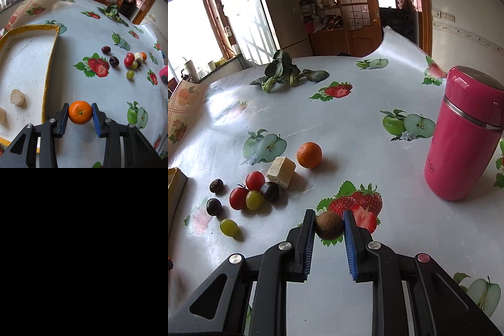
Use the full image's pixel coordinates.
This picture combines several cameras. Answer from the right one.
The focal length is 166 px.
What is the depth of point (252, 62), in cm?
132.3
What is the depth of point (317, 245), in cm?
16.1
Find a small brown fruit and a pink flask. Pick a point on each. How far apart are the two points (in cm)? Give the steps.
Small brown fruit: at (329, 225), depth ≈ 10.3 cm
Pink flask: at (466, 137), depth ≈ 9.6 cm
Gap in the image plane ≈ 12.6 cm
Depth gap = 10.3 - 9.6 = 0.7 cm
Distance = √(gap in the image plane² + depth gap²) = √(12.6² + 0.7²) = 12.6 cm
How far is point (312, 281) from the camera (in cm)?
13.7
